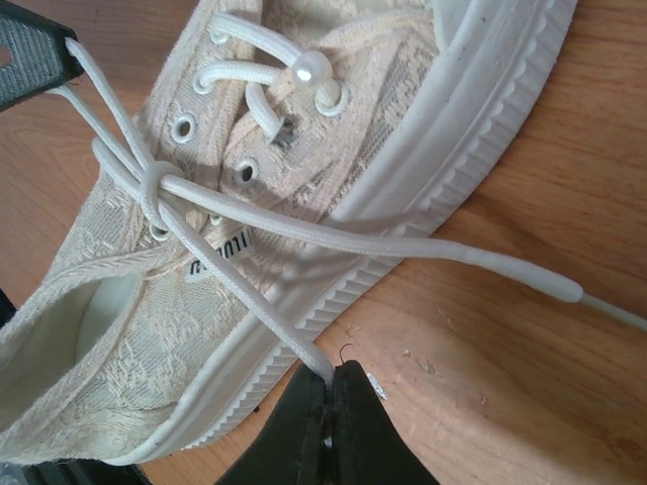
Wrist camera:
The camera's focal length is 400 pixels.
**farther from camera: the spot at pixel column 47, row 214 or the spot at pixel column 59, row 62?**
Probably the spot at pixel column 47, row 214.

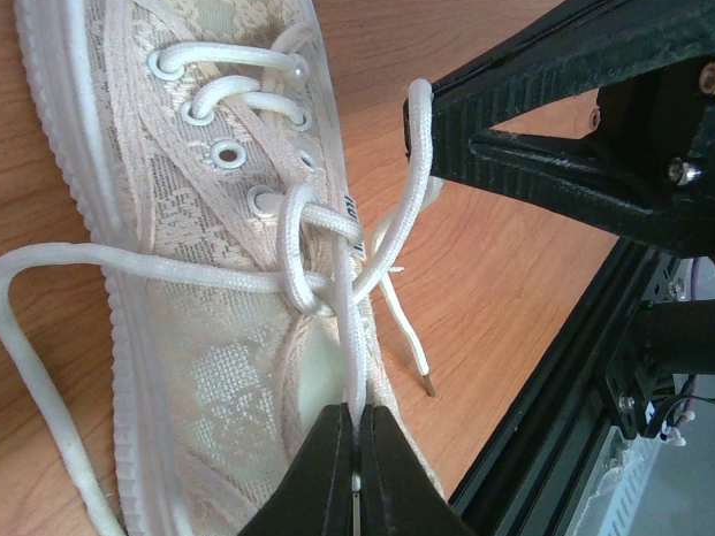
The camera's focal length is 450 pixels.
**farther from camera: the spot at pixel column 479, row 107 or the spot at pixel column 37, row 347?**
Probably the spot at pixel column 37, row 347.

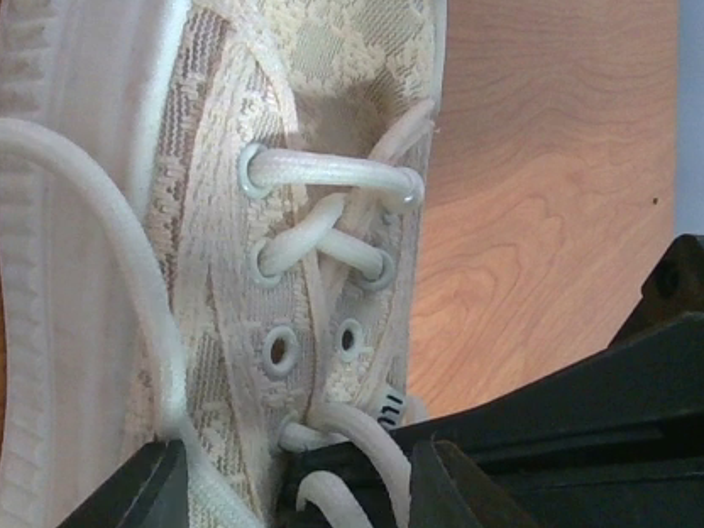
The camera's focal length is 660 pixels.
**farther from camera: the spot at pixel column 288, row 319 or the spot at pixel column 168, row 325?**
Probably the spot at pixel column 288, row 319.

